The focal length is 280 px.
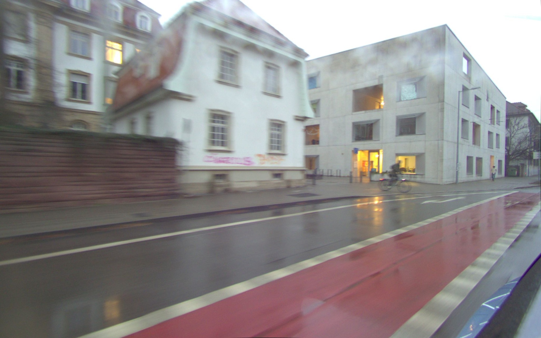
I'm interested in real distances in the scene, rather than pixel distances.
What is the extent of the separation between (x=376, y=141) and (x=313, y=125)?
9.02 metres

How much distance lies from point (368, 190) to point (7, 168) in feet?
53.4

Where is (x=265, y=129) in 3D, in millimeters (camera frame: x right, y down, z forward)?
(-109, -1940, 15575)

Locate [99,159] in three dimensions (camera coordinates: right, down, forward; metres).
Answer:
(-5.61, -0.21, 9.39)

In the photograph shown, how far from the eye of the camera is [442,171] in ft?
80.8

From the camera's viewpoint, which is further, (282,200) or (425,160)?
(425,160)

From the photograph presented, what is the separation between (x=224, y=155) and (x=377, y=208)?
745cm

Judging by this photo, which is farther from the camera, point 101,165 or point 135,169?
point 135,169

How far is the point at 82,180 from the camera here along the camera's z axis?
919cm

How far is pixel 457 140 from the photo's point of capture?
2675 centimetres

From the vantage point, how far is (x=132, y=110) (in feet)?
54.7

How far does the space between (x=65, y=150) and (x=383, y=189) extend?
16.4 m

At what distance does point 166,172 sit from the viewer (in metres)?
11.0

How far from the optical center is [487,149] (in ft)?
114

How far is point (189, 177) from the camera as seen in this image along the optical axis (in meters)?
12.6

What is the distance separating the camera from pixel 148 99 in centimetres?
1375

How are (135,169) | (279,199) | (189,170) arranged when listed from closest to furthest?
(135,169) < (279,199) < (189,170)

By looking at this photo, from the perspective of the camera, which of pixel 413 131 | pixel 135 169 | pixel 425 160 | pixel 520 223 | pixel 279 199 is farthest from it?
pixel 413 131

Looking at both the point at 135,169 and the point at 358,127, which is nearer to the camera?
the point at 135,169

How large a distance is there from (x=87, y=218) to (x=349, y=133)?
28448 millimetres

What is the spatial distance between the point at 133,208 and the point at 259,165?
24.9 feet

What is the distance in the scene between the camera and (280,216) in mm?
16092

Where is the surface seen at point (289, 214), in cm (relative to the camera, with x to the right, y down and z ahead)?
(134, 280, 1673)
